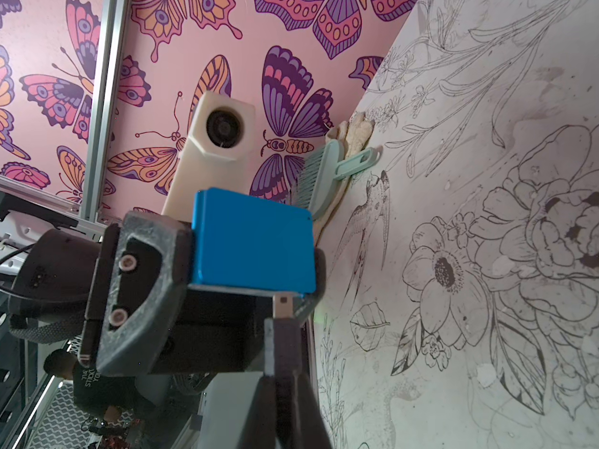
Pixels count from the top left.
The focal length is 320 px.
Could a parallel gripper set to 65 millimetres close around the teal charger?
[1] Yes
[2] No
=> [1]
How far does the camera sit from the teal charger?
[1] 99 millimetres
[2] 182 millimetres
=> [1]
